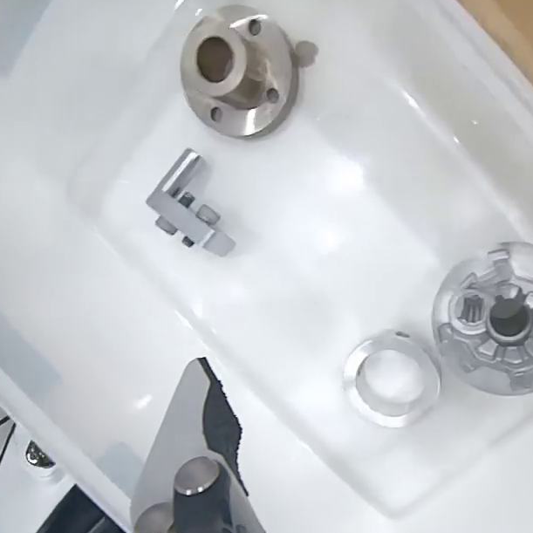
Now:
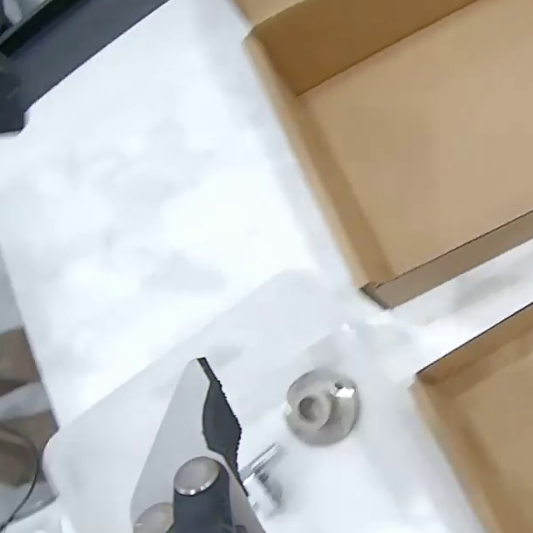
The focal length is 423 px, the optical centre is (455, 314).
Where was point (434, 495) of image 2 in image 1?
[466, 202]
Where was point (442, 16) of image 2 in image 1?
out of view
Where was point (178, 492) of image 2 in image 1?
on the gripper
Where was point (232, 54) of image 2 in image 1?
out of view
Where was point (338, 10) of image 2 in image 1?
out of view
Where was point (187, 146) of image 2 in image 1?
out of view
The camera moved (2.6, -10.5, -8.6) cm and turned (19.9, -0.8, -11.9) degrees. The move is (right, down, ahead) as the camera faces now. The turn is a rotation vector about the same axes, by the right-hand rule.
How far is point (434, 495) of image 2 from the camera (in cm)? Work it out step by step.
Same point in image 1: (466, 202)
Lens distortion: small
Without the rotation = (466, 202) rotated by (-19.9, 0.8, 11.9) degrees = (479, 356)
Parallax in y = 356 - 495 = -139 px
Pixels from centre = 356 - 314 = 42 px
Depth = (focal length * move down - pixels from centre * move ahead) / parallax = (423 * (-10.5) - 42 * (-8.6)) / (-139) = (-4441.5 - (-361.2)) / (-139) = -4080.3 / (-139) = 29.4 cm
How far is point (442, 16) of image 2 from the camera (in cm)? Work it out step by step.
Same point in image 1: out of view, so can't triangulate
Estimated depth ~ 32.8 cm
